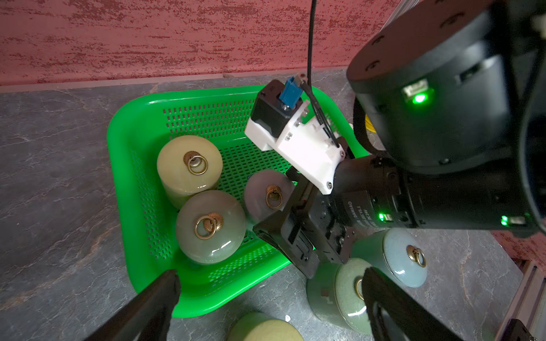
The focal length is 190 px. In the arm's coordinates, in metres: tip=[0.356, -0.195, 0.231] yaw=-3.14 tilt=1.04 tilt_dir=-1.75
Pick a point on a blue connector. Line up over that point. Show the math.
Blue connector: pixel (291, 95)
Spot straight below the gripper: (234, 285)
Gap right in the picture ≈ 0.012 m
Gap up in the picture ≈ 0.116 m
Picture right, in the arm's axes = (cos(yaw), sin(yaw)) = (cos(-3.14), sin(-3.14)) = (-1.000, -0.002)
Picture up, in the arm's axes = (-sin(yaw), cos(yaw)) = (0.002, -1.000)
Move = gap right × picture right + gap up × picture up = 0.012 × (-1.000, -0.002) + 0.116 × (0.002, -1.000) = (-0.012, -0.116) m
New position = tip + move = (0.356, -0.195) + (-0.012, -0.116) = (0.344, -0.311) m
Length of the move = √((-0.012)² + (-0.116)²) = 0.117 m
Lined up before moving (within 0.02 m)? 0.117 ≥ 0.02, so no
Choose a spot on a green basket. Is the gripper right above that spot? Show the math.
Green basket: pixel (211, 114)
Spot straight below the gripper: (234, 285)
Gap right in the picture ≈ -0.059 m
Gap up in the picture ≈ 0.238 m
Picture right, in the arm's axes = (cos(yaw), sin(yaw)) = (cos(-3.14), sin(-3.14)) = (-1.000, -0.002)
Picture up, in the arm's axes = (-sin(yaw), cos(yaw)) = (0.002, -1.000)
Move = gap right × picture right + gap up × picture up = -0.059 × (-1.000, -0.002) + 0.238 × (0.002, -1.000) = (0.059, -0.238) m
New position = tip + move = (0.356, -0.195) + (0.059, -0.238) = (0.415, -0.433) m
Length of the move = √(0.059² + (-0.238)²) = 0.245 m
Lined up (within 0.02 m)? 0.245 ≥ 0.02, so no
